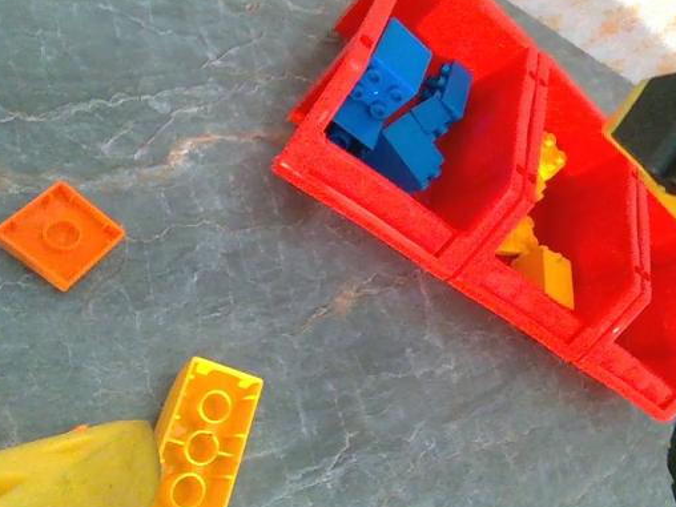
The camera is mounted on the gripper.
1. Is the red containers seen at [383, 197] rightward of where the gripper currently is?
no
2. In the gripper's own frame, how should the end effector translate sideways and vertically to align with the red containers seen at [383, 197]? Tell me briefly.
You'd move 15 mm left and 24 mm down.
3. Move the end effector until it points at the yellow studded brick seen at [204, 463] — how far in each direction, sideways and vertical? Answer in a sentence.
Lining up the fingers on the yellow studded brick seen at [204, 463] means moving them 79 mm left and 89 mm down.
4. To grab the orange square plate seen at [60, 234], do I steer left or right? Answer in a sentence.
With respect to the fingers, the orange square plate seen at [60, 234] is located on the left.
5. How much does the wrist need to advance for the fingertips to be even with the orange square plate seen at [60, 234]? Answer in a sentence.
In the gripper's forward direction, the gap from the tips to the orange square plate seen at [60, 234] measures 116 mm.
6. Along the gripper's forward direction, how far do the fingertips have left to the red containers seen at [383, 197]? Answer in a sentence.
The red containers seen at [383, 197] lie ahead of the gripper tips, along the gripper axis, by 195 mm.
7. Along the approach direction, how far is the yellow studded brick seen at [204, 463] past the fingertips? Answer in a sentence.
The fingertips would draw level with the yellow studded brick seen at [204, 463] after a forward move of 75 mm.
